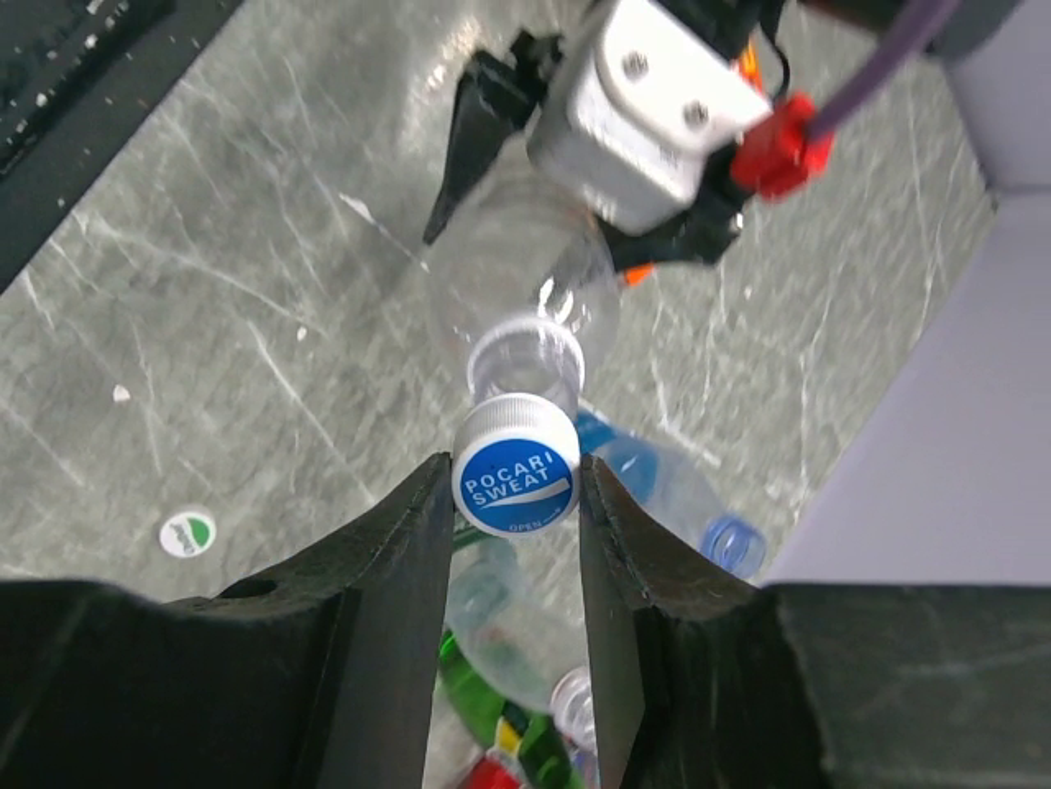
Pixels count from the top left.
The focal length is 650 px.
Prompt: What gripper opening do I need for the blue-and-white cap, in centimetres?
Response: Around 2.7 cm across.

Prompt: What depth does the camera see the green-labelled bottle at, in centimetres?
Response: I'd estimate 43.6 cm.

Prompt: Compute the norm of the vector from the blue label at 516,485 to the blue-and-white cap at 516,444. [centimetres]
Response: approx 1.0 cm

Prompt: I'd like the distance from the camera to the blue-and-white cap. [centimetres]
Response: That's 13.8 cm.

